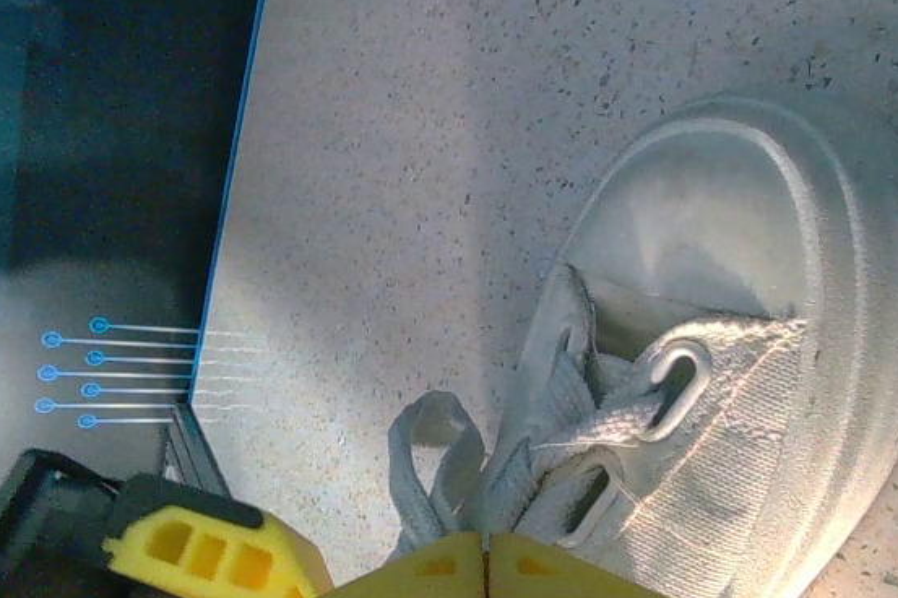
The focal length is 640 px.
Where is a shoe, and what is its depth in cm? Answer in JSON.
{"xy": [725, 369], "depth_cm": 12.7}
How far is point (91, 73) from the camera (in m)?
0.57
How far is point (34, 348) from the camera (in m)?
0.63
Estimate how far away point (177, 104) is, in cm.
62.0
